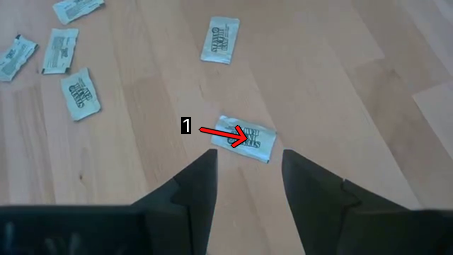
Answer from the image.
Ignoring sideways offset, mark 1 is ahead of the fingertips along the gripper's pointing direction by 11.9 cm.
